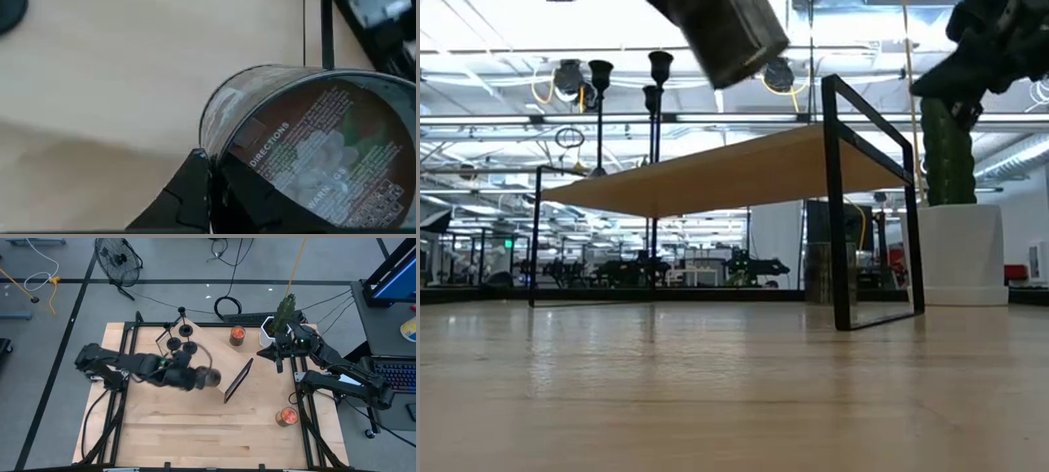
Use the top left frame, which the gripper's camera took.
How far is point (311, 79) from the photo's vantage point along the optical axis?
101mm

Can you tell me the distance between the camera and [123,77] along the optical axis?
0.231 metres

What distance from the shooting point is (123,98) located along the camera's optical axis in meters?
0.227

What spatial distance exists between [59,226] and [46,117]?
0.168 m

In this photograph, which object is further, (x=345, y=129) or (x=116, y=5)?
(x=116, y=5)

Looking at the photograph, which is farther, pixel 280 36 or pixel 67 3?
pixel 280 36

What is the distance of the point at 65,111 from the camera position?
0.680 ft

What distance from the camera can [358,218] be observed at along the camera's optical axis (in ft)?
0.410

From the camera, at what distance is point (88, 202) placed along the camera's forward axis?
1.099 ft

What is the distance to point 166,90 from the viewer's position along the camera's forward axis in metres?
0.243

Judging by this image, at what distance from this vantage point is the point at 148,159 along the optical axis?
0.376 metres

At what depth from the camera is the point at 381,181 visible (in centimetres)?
12.5

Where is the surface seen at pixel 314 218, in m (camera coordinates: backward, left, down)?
(-0.065, -0.020, 0.020)

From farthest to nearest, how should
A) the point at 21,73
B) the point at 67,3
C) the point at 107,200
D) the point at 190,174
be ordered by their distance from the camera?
the point at 107,200 → the point at 67,3 → the point at 21,73 → the point at 190,174

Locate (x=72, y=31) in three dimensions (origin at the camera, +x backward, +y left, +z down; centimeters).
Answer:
(-22.2, 9.9, -6.2)

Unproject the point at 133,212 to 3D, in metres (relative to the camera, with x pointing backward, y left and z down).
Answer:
(-0.353, 0.083, 0.107)

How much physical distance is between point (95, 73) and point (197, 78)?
0.265 feet

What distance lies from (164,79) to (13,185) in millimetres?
201

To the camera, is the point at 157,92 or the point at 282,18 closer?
the point at 157,92

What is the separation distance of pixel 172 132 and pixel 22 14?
0.435 feet

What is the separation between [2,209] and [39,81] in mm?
174

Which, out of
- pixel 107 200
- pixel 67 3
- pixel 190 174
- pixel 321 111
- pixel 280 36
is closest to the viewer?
pixel 190 174
